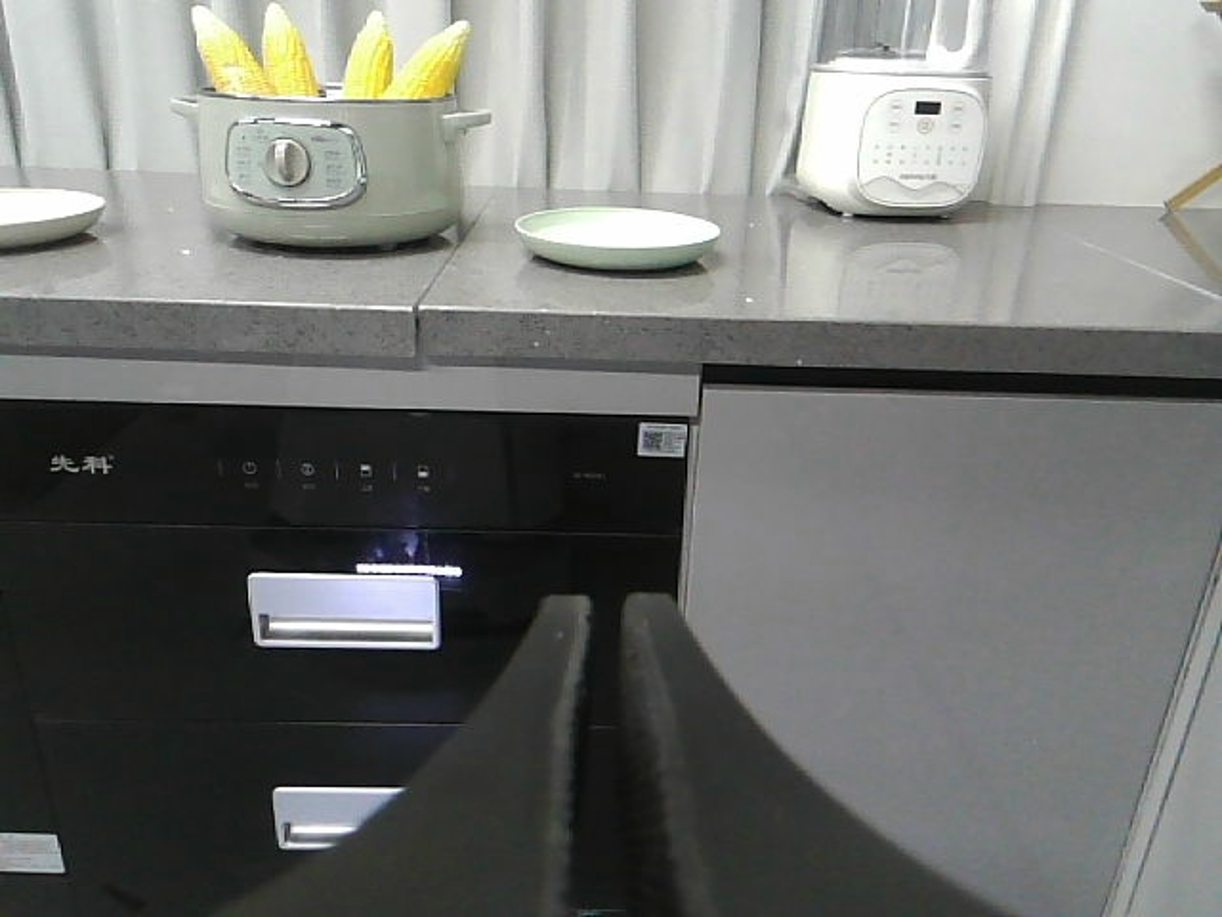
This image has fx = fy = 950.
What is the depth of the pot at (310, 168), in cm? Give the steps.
Actual size ≈ 23.1 cm
Opposite edges: (199, 166), (459, 173)
Size in the image = √((459 - 199)² + (173 - 166)²) = 260 px
Distance = focal length × actual size / size in the image = 950 × 23.1 / 260 = 84.4 cm
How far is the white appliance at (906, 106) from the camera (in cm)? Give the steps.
Actual size ≈ 21.0 cm
Opposite edges: (806, 103), (986, 109)
Size in the image = √((986 - 806)² + (109 - 103)²) = 180 px
Distance = focal length × actual size / size in the image = 950 × 21.0 / 180 = 110.8 cm
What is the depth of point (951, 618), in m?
0.851
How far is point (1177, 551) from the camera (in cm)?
82.3
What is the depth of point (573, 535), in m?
0.819
